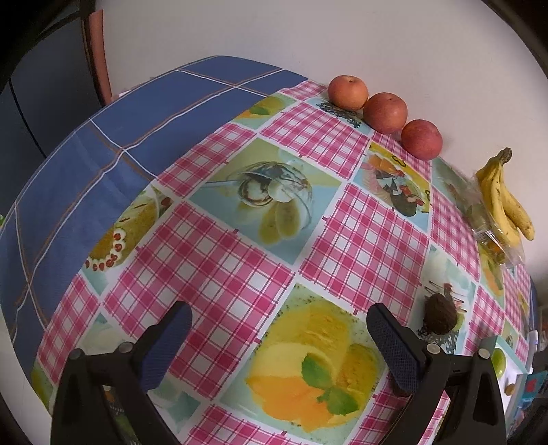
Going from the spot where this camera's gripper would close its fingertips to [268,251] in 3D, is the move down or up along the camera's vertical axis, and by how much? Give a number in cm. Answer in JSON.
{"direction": "up", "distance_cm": 2.6}

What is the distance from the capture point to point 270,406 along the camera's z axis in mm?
122

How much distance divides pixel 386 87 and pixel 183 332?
0.472 m

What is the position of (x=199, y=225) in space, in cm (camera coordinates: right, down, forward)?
(-6.8, -1.3, 17.3)

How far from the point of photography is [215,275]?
0.159 m

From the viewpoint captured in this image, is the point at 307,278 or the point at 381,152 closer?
the point at 307,278

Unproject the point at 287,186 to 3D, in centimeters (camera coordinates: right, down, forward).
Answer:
(1.0, -5.4, 20.5)

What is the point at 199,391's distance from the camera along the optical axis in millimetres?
118

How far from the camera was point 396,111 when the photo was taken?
25.0cm

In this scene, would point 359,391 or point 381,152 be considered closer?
point 359,391

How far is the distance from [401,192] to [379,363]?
20.1cm

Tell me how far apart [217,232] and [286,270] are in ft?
0.217

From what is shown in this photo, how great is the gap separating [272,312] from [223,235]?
7.5 centimetres

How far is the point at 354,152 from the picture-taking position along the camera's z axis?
243 millimetres

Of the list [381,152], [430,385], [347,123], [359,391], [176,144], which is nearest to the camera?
[430,385]

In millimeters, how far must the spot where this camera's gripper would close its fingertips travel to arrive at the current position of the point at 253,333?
41

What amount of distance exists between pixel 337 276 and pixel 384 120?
0.269 m

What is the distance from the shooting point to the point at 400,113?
0.826 ft

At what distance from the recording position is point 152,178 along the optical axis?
186 mm

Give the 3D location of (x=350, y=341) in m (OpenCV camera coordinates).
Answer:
(0.060, 0.083, 0.152)

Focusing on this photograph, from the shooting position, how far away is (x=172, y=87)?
276 mm

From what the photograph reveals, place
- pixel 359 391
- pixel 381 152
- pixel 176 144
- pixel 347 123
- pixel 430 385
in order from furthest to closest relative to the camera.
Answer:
pixel 347 123, pixel 381 152, pixel 176 144, pixel 359 391, pixel 430 385

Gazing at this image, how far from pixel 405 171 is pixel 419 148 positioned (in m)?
0.068

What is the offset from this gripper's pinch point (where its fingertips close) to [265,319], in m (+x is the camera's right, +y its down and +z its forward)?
(-0.009, 0.025, 0.021)

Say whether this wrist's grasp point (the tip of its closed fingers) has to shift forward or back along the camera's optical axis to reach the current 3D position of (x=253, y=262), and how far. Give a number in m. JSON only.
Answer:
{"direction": "forward", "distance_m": 0.037}

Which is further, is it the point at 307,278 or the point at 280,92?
the point at 280,92

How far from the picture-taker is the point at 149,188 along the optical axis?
0.181 m
